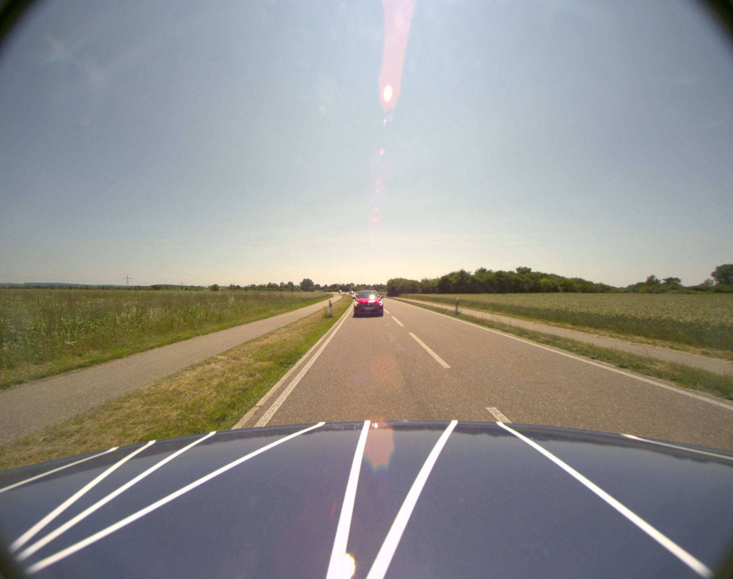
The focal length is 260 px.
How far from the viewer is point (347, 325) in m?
12.5

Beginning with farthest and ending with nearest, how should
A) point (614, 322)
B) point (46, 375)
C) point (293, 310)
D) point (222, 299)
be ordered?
point (222, 299) → point (293, 310) → point (614, 322) → point (46, 375)

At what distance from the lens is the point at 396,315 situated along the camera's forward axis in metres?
16.5

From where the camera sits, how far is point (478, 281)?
73704 mm

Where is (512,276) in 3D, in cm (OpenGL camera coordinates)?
(4126, 453, -7345)

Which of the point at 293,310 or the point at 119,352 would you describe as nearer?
the point at 119,352

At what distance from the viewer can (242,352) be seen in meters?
7.94

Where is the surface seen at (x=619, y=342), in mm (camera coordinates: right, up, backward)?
(10265, -2036, -10507)

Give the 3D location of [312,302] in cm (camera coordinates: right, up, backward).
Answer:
(-789, -144, -3628)

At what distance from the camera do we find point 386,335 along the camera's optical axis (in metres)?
9.53

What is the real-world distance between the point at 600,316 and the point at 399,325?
10161 millimetres

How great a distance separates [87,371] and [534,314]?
860 inches

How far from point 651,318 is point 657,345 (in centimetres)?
152

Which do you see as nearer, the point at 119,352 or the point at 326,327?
the point at 119,352

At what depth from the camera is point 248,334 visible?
12.3 metres

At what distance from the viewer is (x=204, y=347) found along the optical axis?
373 inches

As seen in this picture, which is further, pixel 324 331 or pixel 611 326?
pixel 611 326

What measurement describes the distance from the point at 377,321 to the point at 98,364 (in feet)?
33.6

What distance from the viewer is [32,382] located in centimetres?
570

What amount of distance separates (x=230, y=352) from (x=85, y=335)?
6.16 metres

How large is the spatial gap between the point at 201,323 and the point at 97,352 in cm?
499

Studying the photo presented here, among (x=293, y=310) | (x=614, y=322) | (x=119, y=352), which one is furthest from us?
(x=293, y=310)

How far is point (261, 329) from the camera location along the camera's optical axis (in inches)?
534
